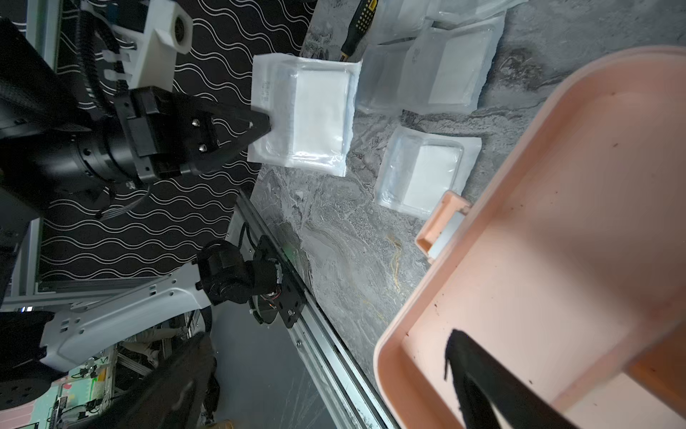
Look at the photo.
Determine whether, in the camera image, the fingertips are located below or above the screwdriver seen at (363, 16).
In the camera image, the fingertips are below the screwdriver seen at (363, 16).
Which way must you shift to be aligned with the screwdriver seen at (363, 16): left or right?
Compared with the jaws, the screwdriver seen at (363, 16) is off to the right.
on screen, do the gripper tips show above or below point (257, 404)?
In the camera image, the gripper tips are above point (257, 404).
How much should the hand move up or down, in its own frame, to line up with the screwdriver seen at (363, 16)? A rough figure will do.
According to the wrist camera, the screwdriver seen at (363, 16) sits relative to the claw's center line at 174 mm up.
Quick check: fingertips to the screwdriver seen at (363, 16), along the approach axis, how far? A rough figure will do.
Projected onto the approach axis, the distance from the fingertips to the screwdriver seen at (363, 16) comes to 412 mm.
